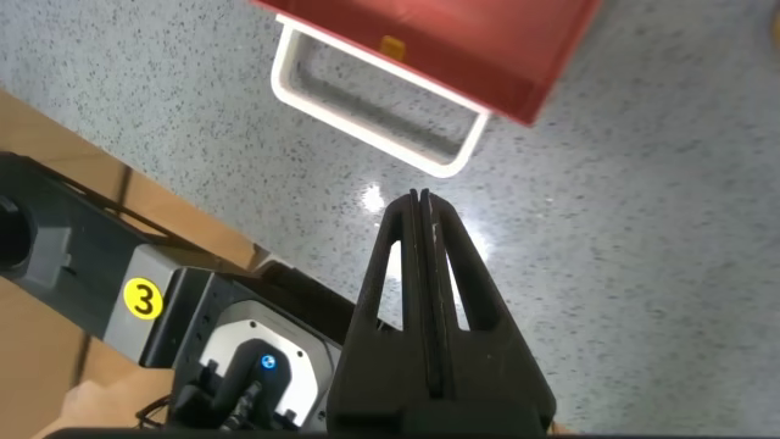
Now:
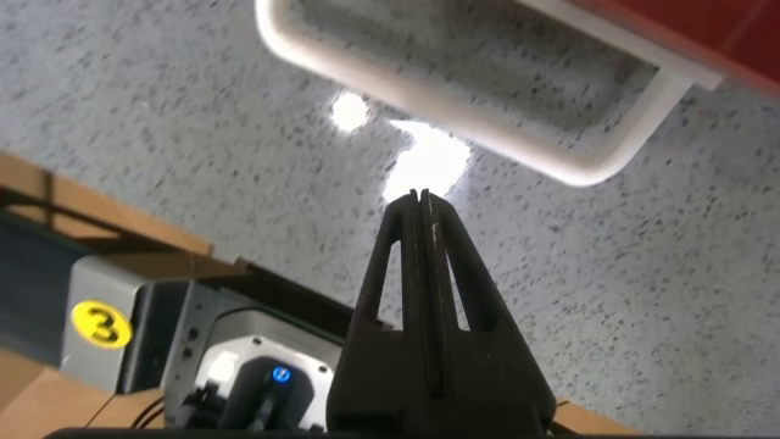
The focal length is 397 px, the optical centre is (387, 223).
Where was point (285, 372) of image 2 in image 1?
[271, 355]
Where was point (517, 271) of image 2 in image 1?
hidden
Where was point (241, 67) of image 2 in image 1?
[265, 112]
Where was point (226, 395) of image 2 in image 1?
[222, 373]
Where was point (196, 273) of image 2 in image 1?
[218, 268]
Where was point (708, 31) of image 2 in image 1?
[517, 97]
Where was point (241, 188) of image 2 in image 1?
[255, 188]
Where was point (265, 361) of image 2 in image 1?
[256, 343]
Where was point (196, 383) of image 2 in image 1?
[201, 363]
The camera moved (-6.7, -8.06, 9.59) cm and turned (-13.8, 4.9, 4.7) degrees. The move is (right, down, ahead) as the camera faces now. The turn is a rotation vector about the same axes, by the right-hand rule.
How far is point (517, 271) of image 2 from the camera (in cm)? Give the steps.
In image 1: hidden, so can't triangulate
Estimated depth ~ 22.2 cm
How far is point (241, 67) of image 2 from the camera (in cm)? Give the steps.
In image 1: (265, 112)
Lens distortion: small
Corrected for the turn = (265, 112) rotated by (13.8, -4.9, -4.7) degrees = (197, 7)
Disparity in y = 7 - 67 = -60 px
Pixels from centre = 7 - 223 = -216 px
Depth = (focal length * move down - pixels from centre * move ahead) / disparity = (397 * (-8.06) - (-216) * 9.59) / (-60) = (-3199.82 - (-2071.44)) / (-60) = -1128.38 / (-60) = 18.8 cm
